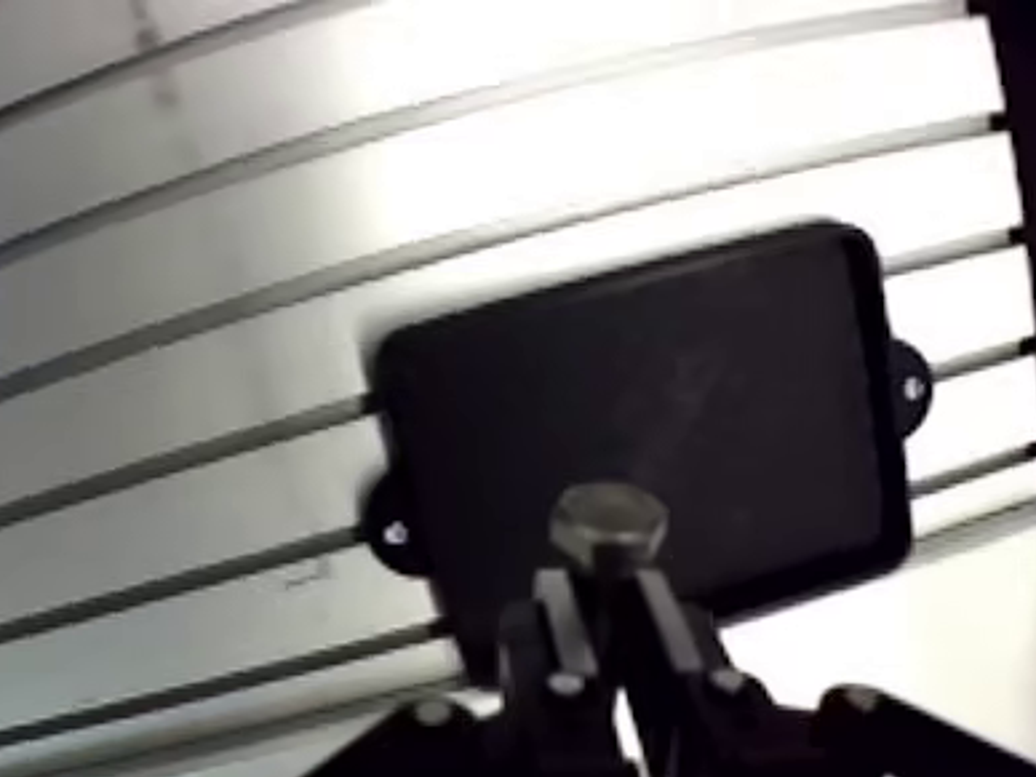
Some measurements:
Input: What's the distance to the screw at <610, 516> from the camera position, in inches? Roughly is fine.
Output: 7 in
